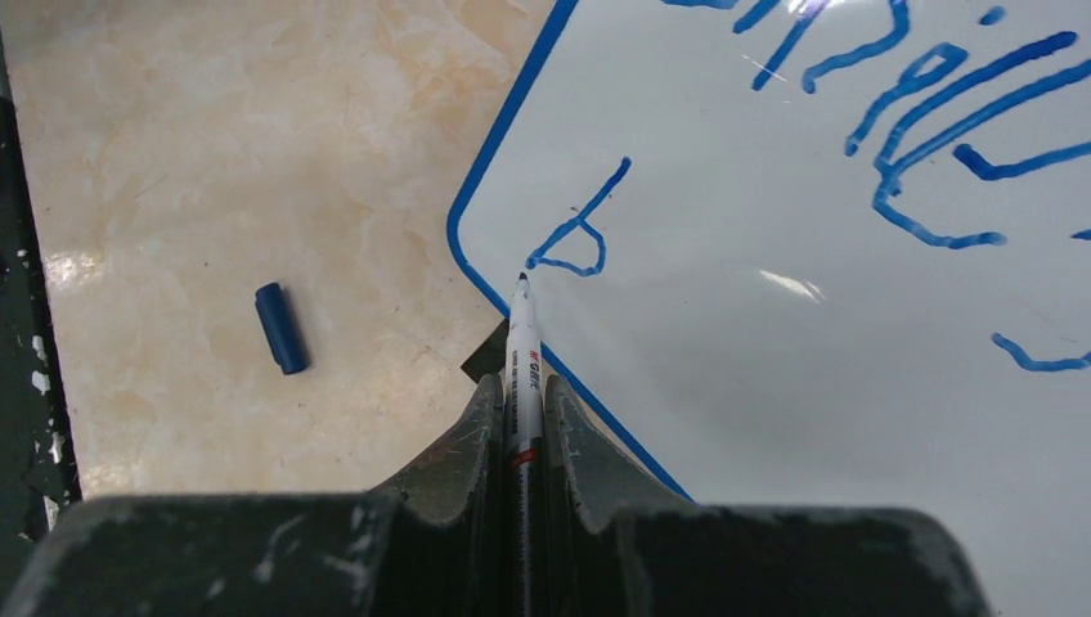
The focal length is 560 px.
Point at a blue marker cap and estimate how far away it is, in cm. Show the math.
Position in the image: (274, 314)
Edges: (266, 286), (294, 371)
Span in pixels = √((294 − 266)² + (371 − 286)²) = 89 px
Physical span ≈ 4.1 cm
Depth = focal length × physical span ÷ span in pixels = 560 × 4.1 ÷ 89 = 25.8 cm
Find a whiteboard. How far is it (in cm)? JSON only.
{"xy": [779, 180], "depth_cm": 15.0}
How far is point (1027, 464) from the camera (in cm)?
14.6
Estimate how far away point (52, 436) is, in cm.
25.5
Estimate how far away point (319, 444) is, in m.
0.254
